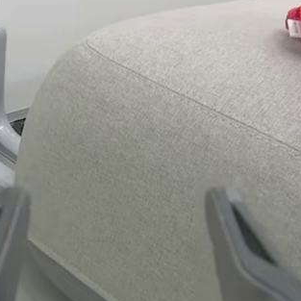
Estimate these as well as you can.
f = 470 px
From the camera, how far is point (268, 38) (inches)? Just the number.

18.3

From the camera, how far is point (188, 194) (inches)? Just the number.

14.4

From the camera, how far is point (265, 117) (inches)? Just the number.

14.1

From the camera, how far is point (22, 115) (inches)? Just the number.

32.2

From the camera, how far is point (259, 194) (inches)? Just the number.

13.4

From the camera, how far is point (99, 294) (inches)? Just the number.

18.1

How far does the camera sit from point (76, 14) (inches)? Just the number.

32.1

